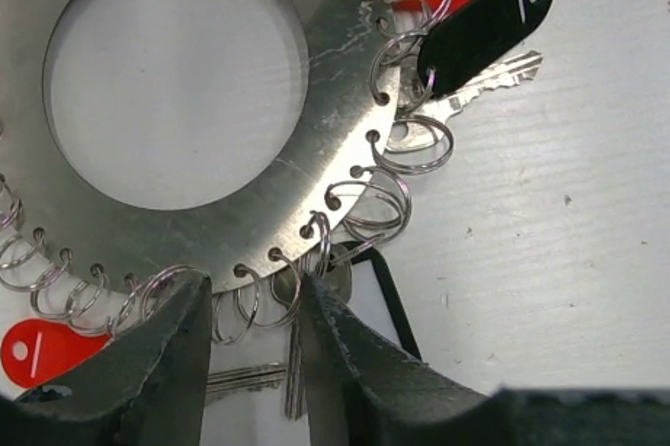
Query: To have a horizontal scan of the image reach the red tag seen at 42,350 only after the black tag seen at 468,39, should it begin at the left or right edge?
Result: right
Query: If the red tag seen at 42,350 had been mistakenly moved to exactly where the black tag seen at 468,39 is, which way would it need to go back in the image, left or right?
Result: left
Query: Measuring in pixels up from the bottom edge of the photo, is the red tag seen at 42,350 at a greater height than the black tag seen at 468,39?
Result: no
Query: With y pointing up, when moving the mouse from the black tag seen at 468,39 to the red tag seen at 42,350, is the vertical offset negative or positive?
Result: negative
